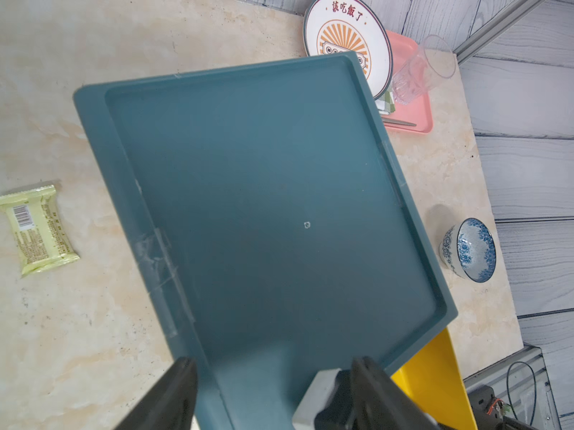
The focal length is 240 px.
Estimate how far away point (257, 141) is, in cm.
14.3
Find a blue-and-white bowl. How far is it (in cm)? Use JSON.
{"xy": [472, 250], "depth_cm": 49.8}
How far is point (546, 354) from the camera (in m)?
0.554
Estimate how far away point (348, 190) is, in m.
0.162
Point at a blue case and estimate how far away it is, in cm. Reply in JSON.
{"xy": [267, 186], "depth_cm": 14.2}
